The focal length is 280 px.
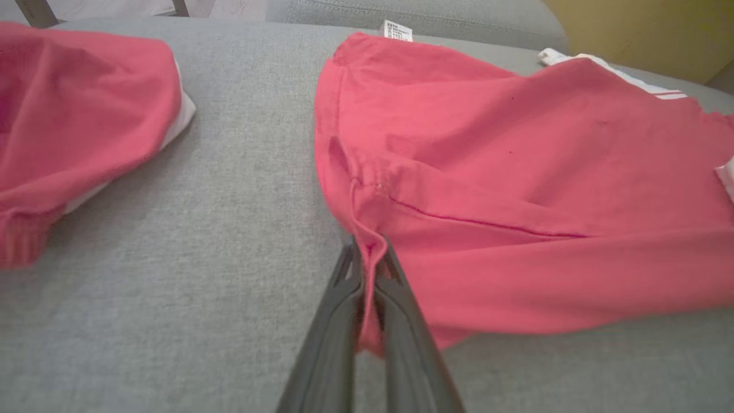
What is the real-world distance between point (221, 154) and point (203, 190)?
2.6 centimetres

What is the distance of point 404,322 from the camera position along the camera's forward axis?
0.229ft

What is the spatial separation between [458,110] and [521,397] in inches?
6.44

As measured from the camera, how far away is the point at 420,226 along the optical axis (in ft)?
0.436

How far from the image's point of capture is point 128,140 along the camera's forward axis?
5.40 inches

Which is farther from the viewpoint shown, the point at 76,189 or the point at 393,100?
the point at 393,100

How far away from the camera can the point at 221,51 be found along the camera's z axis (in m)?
0.221

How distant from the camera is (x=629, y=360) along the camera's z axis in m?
0.131

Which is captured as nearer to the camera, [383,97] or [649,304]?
[649,304]

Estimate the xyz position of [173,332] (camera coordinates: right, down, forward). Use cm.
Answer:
(-7.7, 4.5, 10.9)

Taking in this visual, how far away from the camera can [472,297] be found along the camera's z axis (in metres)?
0.123

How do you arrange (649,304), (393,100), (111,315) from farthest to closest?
(393,100) > (649,304) > (111,315)

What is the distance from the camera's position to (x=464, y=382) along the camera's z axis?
115 mm

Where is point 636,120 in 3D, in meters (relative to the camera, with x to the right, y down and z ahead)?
(0.213, -0.078, 0.211)

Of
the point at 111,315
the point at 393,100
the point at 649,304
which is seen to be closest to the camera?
the point at 111,315

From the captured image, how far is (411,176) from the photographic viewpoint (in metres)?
0.139

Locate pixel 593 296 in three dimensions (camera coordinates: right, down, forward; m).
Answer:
(0.106, 0.037, 0.127)

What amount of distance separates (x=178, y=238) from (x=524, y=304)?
0.161 metres

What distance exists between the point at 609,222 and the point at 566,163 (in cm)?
4.4

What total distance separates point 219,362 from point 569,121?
26.0 cm

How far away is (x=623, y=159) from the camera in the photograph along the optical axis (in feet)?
0.617

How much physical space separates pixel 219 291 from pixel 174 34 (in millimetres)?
246

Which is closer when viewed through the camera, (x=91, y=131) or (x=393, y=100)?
(x=91, y=131)
